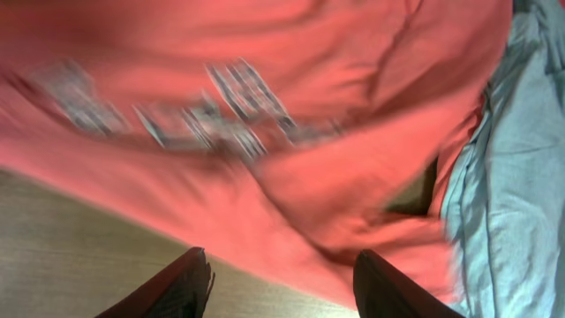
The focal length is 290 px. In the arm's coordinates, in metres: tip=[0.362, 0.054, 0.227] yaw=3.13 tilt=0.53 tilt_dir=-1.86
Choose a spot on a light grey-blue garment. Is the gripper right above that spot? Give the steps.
Light grey-blue garment: pixel (503, 208)
Spot straight below the gripper: (248, 207)
Error right in the picture ≈ 0.285 m
Error up in the picture ≈ -0.001 m
Picture right, in the arm's axes = (cos(yaw), sin(yaw)) = (cos(3.13), sin(3.13)) = (-1.000, 0.012)
Picture up, in the arm's axes = (-sin(yaw), cos(yaw)) = (-0.012, -1.000)
Move = error right × picture right + error up × picture up = 0.285 × (-1.000, 0.012) + (-0.001) × (-0.012, -1.000) = (-0.285, 0.004) m
Goal = tip + move = (0.362, 0.054) + (-0.285, 0.004) = (0.077, 0.058) m
Length of the move = √((-0.285)² + 0.004²) = 0.285 m
Lined up (within 0.02 m)? 0.285 ≥ 0.02, so no
